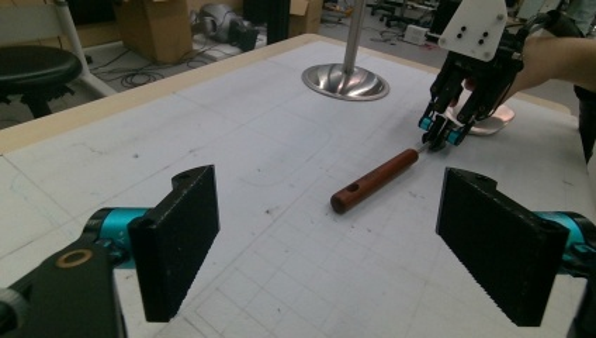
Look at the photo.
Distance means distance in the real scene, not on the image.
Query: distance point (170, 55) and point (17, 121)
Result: Around 39.3 inches.
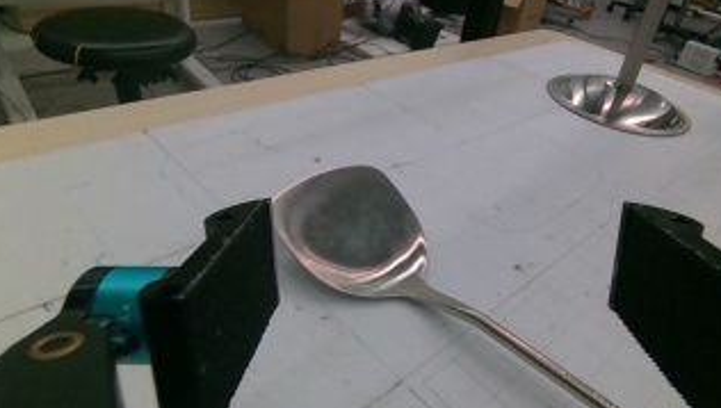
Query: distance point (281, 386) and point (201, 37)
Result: Around 96.3 inches.
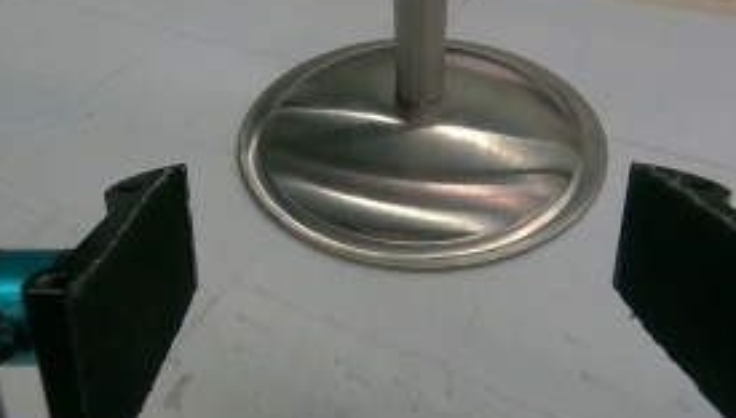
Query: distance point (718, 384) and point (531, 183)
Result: Around 5.0 inches.
